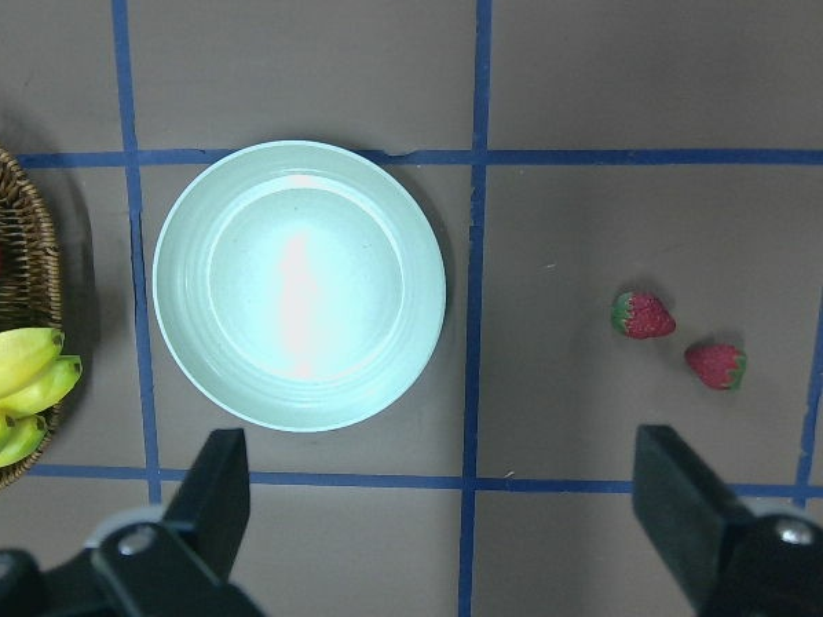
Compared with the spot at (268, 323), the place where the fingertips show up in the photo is lower.
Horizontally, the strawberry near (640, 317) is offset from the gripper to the right.
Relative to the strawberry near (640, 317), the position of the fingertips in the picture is lower.
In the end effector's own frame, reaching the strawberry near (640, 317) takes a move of 14 cm to the right, 4 cm down and 26 cm forward.
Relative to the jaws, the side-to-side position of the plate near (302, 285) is 8 cm to the left.
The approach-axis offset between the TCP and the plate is 28 cm.
